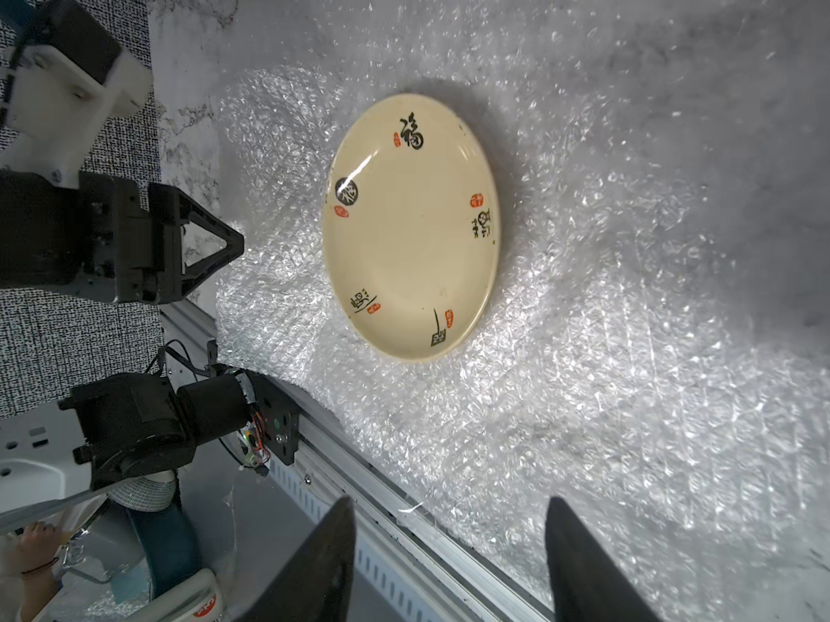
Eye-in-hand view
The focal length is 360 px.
Question: Determine if the cream dinner plate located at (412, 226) is positioned left of the end effector. Write 1 for yes and 0 for no.
Answer: 1

Question: Up or down in my own frame, to aim at the cream dinner plate?
Answer: Up.

Question: What distance along the pointing axis separates the jaws from the cream dinner plate? (Unit: inches)
Answer: 7 inches.

